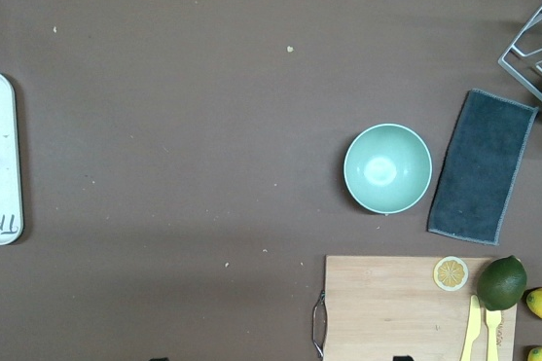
> To spot the dark green avocado near the end of an edge-to-edge sweep of the photo, should the sweep begin at the right or left edge?
Left
> Hit the dark green avocado sideways toward the nearest side edge of the frame. Which way is that, right or left?
Right
